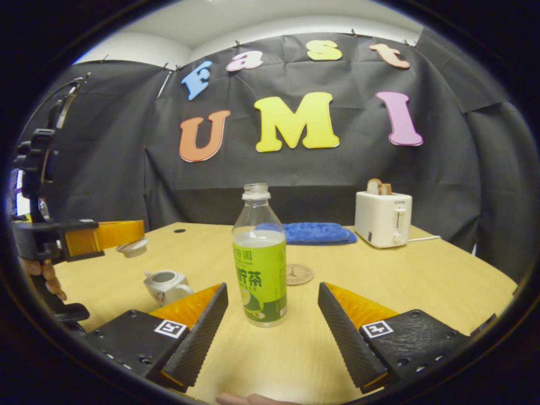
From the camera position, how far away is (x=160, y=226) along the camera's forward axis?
3.466 ft

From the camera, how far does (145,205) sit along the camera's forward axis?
1.031m

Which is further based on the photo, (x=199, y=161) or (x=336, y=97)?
(x=199, y=161)

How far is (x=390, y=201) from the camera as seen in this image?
39.4 cm

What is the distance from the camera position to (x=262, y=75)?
76.6cm

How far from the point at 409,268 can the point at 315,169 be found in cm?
53.8

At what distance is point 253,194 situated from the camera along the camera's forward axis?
0.618ft

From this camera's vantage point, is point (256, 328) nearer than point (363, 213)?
Yes

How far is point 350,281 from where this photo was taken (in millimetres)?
293

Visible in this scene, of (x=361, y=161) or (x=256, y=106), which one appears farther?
(x=256, y=106)

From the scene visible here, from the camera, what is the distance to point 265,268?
17.2cm

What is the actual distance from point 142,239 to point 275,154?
0.670m

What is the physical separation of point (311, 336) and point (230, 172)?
79.8cm

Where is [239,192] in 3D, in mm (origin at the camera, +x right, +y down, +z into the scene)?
(-142, -55, 827)

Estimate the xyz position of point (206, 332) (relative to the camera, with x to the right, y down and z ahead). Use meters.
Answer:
(-0.040, 0.089, 0.077)

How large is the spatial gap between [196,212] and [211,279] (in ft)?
2.241

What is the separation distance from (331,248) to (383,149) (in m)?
0.484

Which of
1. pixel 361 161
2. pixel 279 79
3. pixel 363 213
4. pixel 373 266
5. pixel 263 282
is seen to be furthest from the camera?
pixel 279 79

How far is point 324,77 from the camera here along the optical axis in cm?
65.4

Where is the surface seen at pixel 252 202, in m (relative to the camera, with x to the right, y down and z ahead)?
(-0.019, 0.000, 0.189)

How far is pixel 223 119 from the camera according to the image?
860mm

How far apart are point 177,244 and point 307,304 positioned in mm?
503

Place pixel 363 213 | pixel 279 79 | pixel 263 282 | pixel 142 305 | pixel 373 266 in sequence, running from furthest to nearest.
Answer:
pixel 279 79, pixel 363 213, pixel 373 266, pixel 142 305, pixel 263 282
